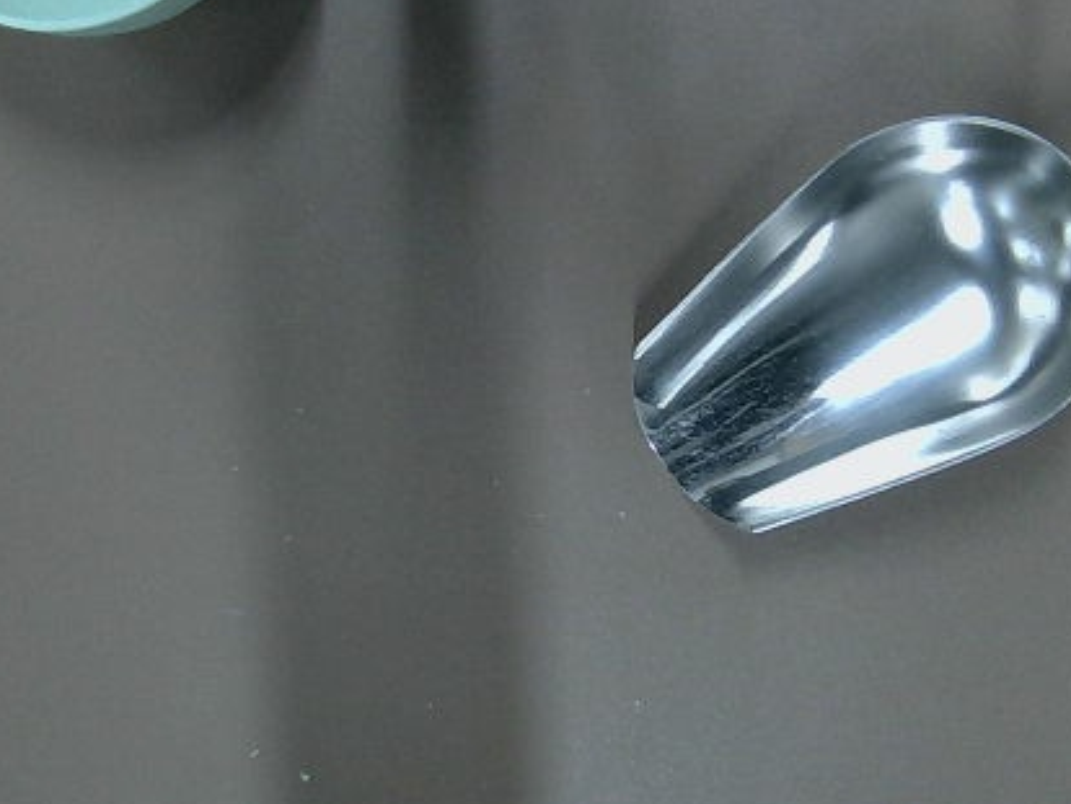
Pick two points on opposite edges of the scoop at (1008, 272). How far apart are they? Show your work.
True span: about 9.1 cm
Edges: (951, 116), (1059, 409)
Apparent span = sqrt((1059 - 951)^2 + (409 - 116)^2) = 312 px
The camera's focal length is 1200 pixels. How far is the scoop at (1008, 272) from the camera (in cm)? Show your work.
Depth = focal length * true span / apparent span = 1200 * 9.1 / 312 = 35.0 cm
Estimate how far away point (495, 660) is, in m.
0.41
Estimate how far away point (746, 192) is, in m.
0.39
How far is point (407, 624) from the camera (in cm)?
40.9
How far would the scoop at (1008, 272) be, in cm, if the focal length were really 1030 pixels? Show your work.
Depth = focal length * true span / apparent span = 1030 * 9.1 / 312 = 30.0 cm
